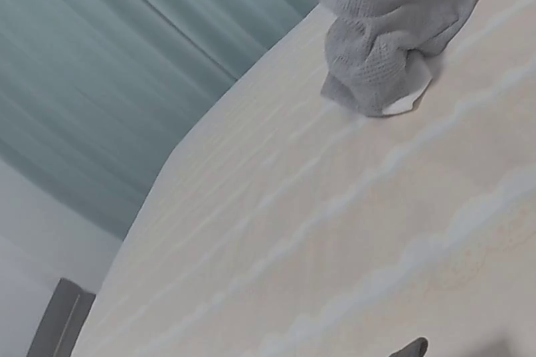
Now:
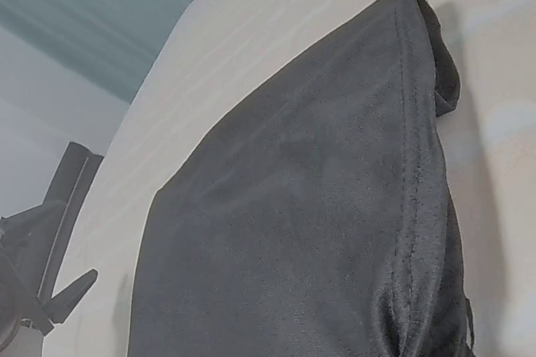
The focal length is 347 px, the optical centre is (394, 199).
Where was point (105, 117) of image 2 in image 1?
[97, 254]
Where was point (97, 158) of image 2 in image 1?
[89, 296]
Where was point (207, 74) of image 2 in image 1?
[173, 280]
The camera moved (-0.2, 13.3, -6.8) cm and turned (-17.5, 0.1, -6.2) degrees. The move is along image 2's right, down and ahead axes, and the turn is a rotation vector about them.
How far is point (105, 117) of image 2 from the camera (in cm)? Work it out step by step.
Same point in image 1: (97, 254)
Lens distortion: too large to triangulate
Depth by eye ≈ 194.2 cm
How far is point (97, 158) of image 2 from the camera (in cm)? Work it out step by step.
Same point in image 1: (89, 296)
Lens distortion: too large to triangulate
Depth by eye ≈ 188.8 cm
